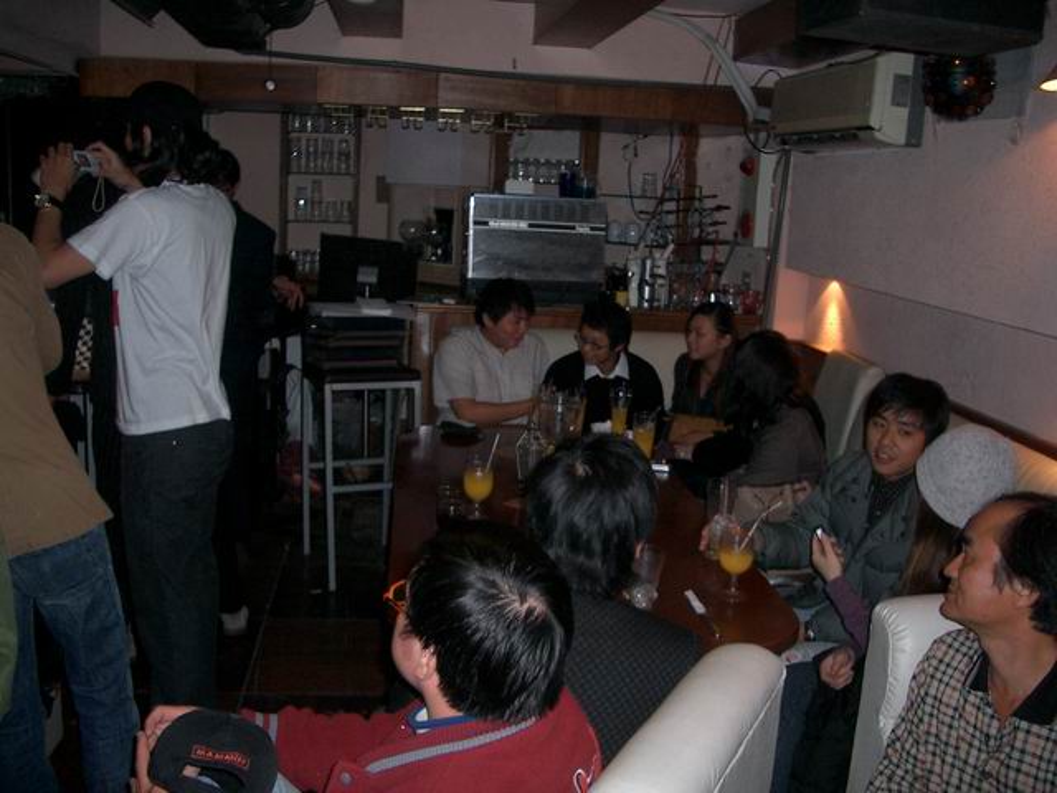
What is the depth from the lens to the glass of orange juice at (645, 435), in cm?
323.1
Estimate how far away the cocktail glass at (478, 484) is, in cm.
268.0
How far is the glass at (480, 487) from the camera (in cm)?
268.0
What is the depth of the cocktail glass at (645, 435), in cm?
323.1
